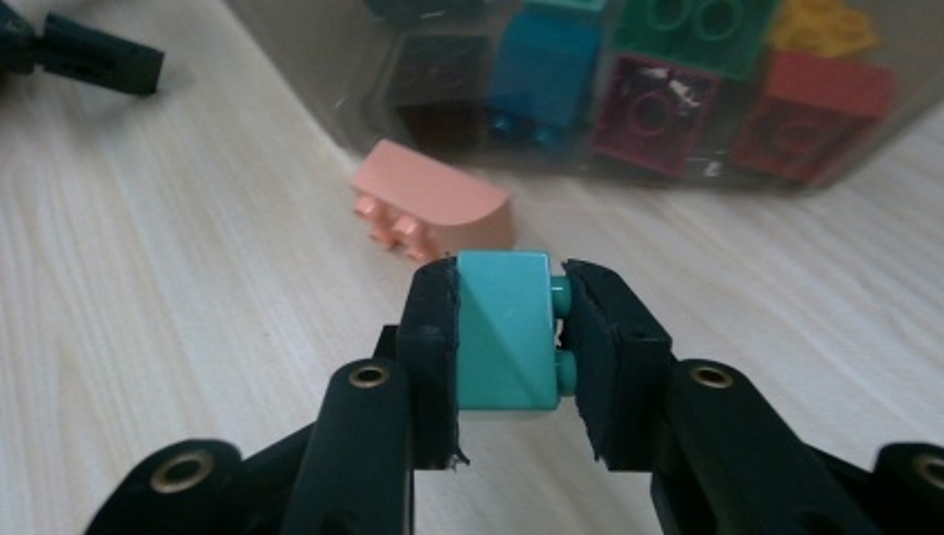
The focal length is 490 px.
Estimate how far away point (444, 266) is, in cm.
10.0
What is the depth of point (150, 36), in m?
0.247
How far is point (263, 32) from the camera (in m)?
0.136
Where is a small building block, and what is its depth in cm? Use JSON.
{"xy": [660, 96], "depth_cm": 15.1}
